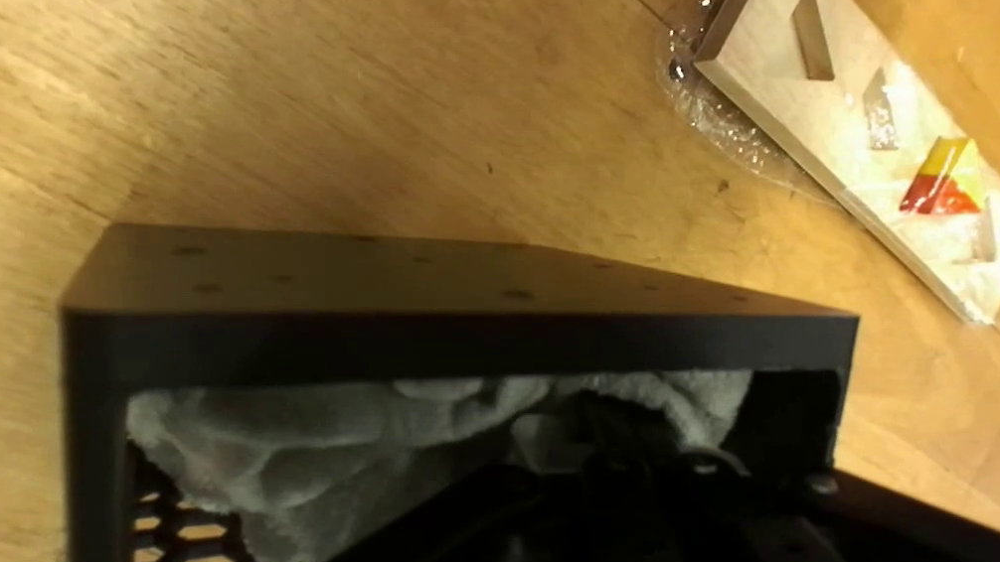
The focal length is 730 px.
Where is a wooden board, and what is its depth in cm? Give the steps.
Location: (795, 54)
Edge pixels: (827, 189), (926, 84)
Apparent size = sqrt((926 - 827)**2 + (189 - 84)**2) = 144 px
Actual size ~ 5.7 cm
Depth = focal length * actual size / apparent size = 730 * 5.7 / 144 = 28.9 cm
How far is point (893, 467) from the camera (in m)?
0.368
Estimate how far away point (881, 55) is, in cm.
28.1
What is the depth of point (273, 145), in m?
0.216
